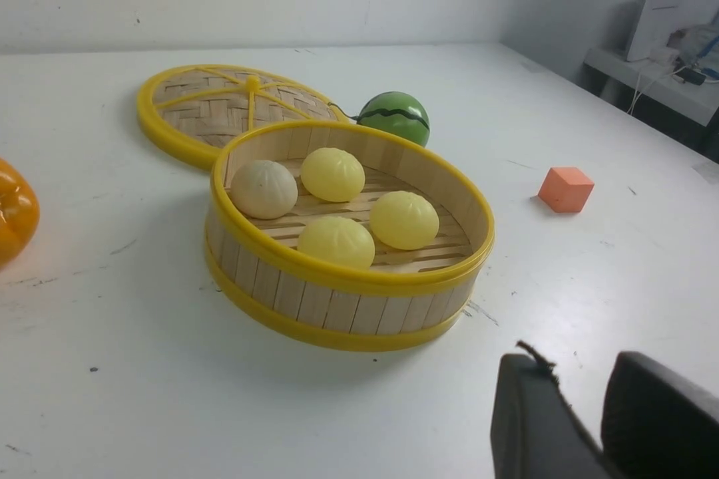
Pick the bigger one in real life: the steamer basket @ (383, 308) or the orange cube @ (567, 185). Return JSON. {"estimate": "steamer basket"}
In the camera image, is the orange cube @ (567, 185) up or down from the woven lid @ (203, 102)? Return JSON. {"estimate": "down"}
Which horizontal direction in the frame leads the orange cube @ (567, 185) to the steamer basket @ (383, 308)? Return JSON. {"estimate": "left"}
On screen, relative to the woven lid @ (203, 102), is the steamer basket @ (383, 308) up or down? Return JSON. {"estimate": "down"}
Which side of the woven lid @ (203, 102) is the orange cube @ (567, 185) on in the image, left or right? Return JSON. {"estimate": "right"}
